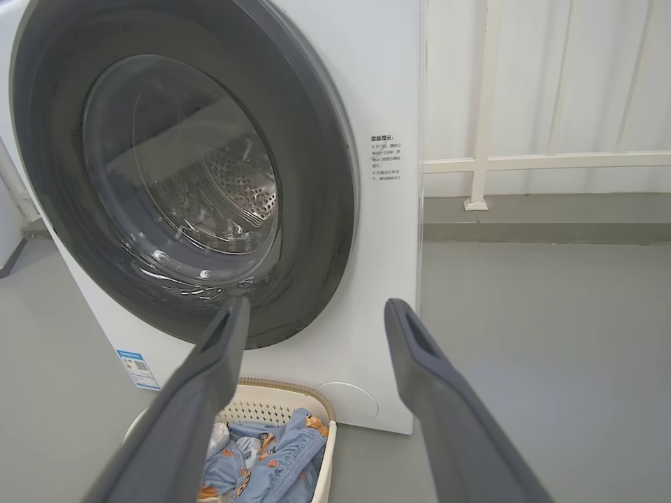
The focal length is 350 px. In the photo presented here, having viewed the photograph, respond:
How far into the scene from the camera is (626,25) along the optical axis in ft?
2.90

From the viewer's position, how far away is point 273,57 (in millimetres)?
284

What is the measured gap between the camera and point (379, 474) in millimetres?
524

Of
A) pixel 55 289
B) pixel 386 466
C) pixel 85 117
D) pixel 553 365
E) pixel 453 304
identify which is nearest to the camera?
pixel 85 117

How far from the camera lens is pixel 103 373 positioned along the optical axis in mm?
750

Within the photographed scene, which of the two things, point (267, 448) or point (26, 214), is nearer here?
point (267, 448)

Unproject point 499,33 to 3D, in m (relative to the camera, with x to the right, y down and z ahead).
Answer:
(0.431, -0.576, 0.930)

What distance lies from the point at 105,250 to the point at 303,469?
16.21 inches

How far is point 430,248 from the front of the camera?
1.14 m

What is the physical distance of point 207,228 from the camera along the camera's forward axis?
0.49 meters

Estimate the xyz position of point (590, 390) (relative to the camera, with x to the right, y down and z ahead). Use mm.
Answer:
(443, 244, 628)

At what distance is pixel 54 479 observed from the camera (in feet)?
1.73

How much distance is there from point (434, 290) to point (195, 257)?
642 millimetres

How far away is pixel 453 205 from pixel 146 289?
3.282 feet

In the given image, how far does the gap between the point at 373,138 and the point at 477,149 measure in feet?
2.81

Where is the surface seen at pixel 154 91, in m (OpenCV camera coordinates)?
(-0.214, -0.190, 0.386)

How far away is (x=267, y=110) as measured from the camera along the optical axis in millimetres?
322

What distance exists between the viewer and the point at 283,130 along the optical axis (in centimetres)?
32.6

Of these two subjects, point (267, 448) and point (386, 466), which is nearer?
point (267, 448)

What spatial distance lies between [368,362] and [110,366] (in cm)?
65.6

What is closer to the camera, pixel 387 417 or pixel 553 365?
pixel 387 417

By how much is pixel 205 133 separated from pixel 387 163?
22.6 centimetres

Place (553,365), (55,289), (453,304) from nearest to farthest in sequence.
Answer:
1. (553,365)
2. (453,304)
3. (55,289)
